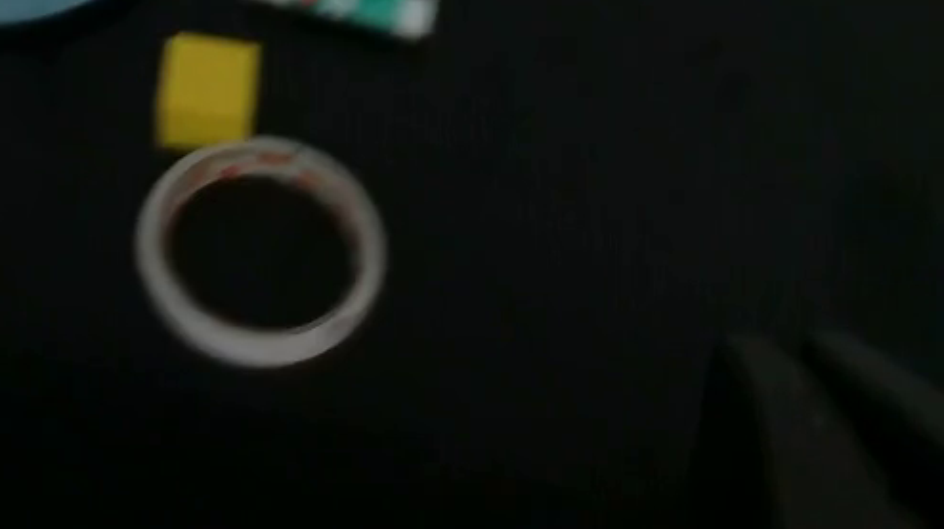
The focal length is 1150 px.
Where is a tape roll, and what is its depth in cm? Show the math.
Location: (287, 163)
Edges: (142, 277), (382, 229)
Apparent size = sqrt((382 - 142)^2 + (277 - 229)^2) = 245 px
Actual size ≈ 9.6 cm
Distance = focal length * actual size / apparent size = 1150 * 9.6 / 245 = 45.1 cm
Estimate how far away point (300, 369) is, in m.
0.44
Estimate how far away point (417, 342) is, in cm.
45.7
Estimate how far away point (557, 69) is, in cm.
53.8
